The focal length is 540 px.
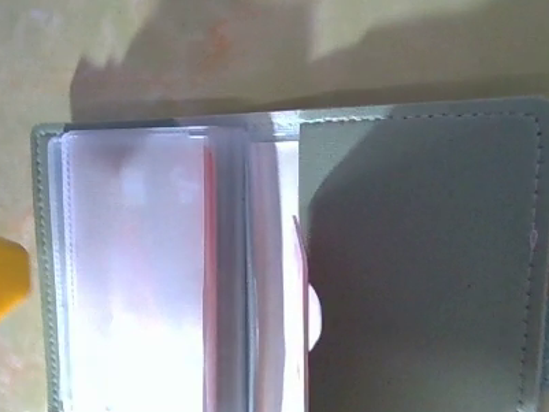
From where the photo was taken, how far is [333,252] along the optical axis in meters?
0.128

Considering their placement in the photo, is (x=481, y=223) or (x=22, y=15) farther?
(x=22, y=15)

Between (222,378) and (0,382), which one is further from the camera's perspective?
(0,382)

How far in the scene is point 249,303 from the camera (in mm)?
146

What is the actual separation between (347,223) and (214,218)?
0.037 m

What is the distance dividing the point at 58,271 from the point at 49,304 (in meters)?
0.015

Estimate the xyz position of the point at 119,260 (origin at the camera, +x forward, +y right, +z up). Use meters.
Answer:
(0.159, -0.046, -0.016)

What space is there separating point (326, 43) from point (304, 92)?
0.043 feet

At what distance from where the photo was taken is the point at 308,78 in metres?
0.139

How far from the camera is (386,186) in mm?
122

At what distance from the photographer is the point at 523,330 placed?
0.111 m

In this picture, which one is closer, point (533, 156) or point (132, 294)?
point (533, 156)

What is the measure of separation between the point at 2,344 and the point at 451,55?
0.199 metres

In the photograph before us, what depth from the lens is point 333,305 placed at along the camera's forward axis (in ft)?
0.425

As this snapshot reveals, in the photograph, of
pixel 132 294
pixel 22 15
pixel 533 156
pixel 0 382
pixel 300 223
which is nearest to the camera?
pixel 533 156

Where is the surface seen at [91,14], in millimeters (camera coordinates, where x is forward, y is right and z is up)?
(178, -59, 61)

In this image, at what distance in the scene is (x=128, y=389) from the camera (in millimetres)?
160

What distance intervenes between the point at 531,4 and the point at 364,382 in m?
0.092

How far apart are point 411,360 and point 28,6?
0.569 ft

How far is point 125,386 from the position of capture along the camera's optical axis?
16.1 cm

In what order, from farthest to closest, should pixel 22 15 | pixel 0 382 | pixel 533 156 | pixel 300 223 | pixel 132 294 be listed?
pixel 0 382
pixel 22 15
pixel 132 294
pixel 300 223
pixel 533 156

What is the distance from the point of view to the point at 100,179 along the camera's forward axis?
0.161 metres

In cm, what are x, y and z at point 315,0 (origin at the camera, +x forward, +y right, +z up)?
(13.7, 1.0, 5.1)
